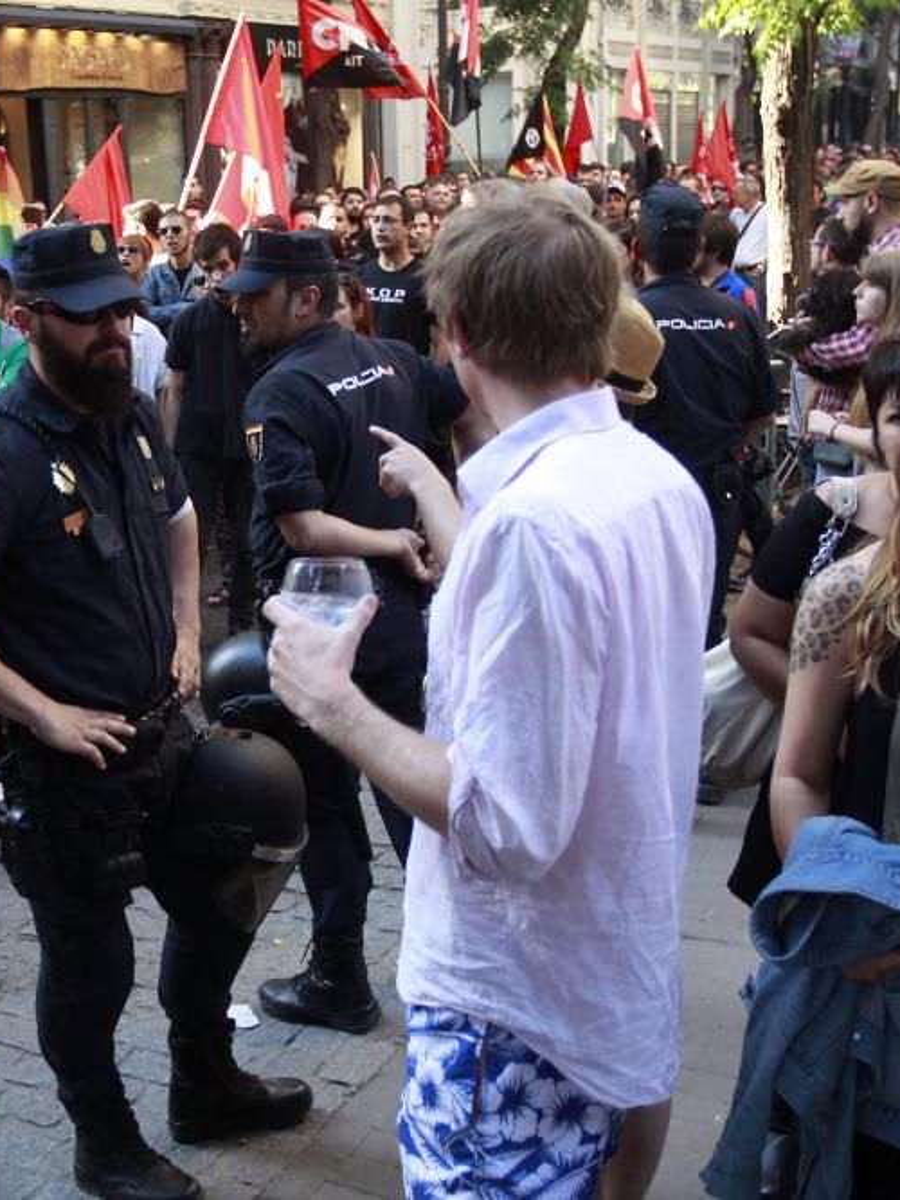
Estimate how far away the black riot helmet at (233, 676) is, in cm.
418.8
